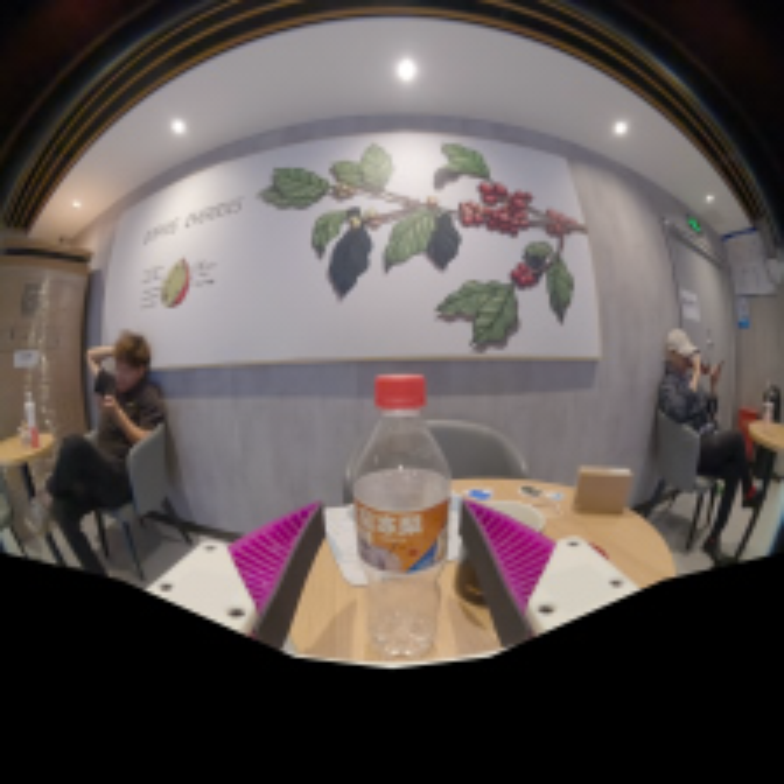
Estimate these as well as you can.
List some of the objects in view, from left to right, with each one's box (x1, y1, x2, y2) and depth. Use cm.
- gray chair: [94, 424, 192, 581]; 102.5 cm
- botanical wall mural panel: [105, 133, 598, 368]; 125.0 cm
- round wooden table: [290, 480, 676, 665]; 24.2 cm
- white paper sheet: [326, 497, 462, 584]; 41.3 cm
- gray chair: [343, 420, 528, 504]; 116.0 cm

